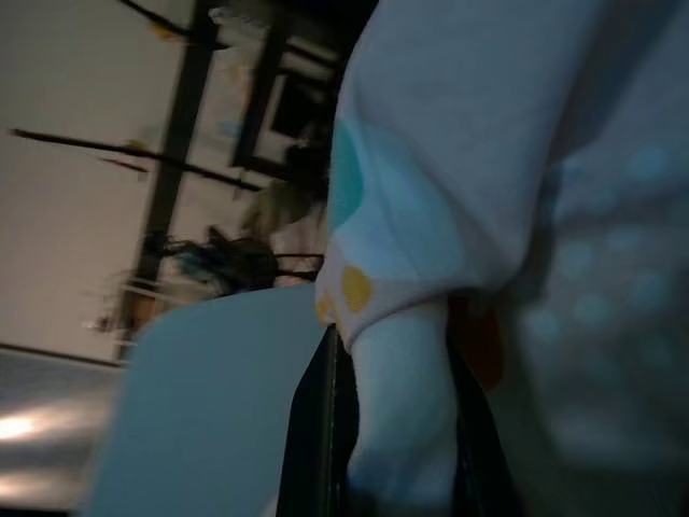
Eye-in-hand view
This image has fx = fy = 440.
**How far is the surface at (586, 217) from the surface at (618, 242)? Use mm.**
8 millimetres.

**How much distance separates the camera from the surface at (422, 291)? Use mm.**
70 millimetres.

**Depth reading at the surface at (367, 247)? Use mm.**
74 millimetres.

